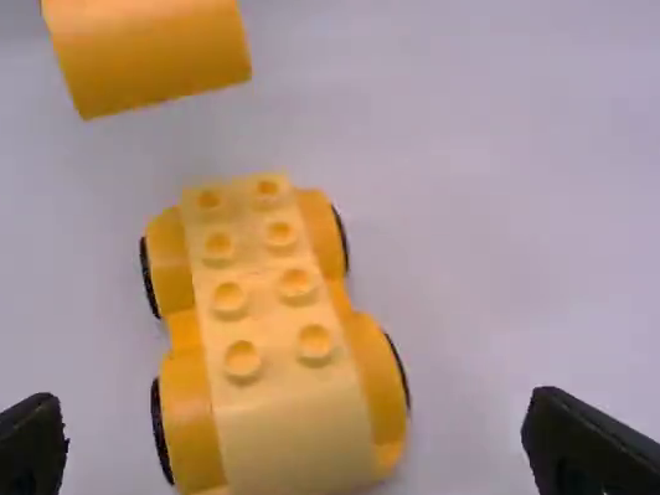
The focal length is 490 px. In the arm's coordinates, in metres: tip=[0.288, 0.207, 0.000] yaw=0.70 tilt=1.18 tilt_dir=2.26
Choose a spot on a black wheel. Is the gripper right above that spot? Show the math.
Black wheel: at (160, 442)
Going straight down, the gripper lands at: (295, 434)
Error right in the picture ≈ -0.031 m
Error up in the picture ≈ 0.001 m
Picture right, in the arm's axes = (cos(yaw), sin(yaw)) = (cos(0.70), sin(0.70)) = (0.765, 0.644)
Picture up, in the arm's axes = (-sin(yaw), cos(yaw)) = (-0.644, 0.765)
Move = error right * picture right + error up * picture up = -0.031 * (0.765, 0.644) + 0.001 * (-0.644, 0.765) = (-0.024, -0.019) m
Target = tip + move = (0.288, 0.207) + (-0.024, -0.019) = (0.264, 0.188) m
Distance to move = sqrt((-0.024)^2 + (-0.019)^2) = 0.031 m
Lined up (within 0.02 m)? 0.031 >= 0.02, so no
